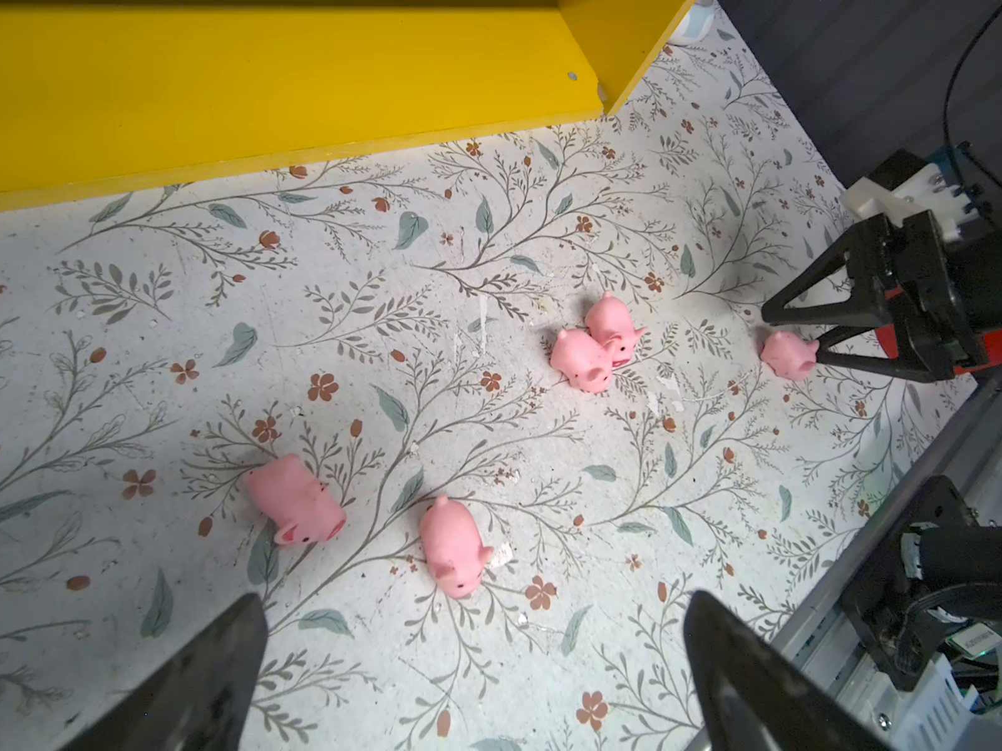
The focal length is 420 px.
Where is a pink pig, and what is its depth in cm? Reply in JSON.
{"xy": [288, 494], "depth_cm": 19.4}
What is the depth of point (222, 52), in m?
0.272
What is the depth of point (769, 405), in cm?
35.9
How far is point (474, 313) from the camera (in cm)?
29.0
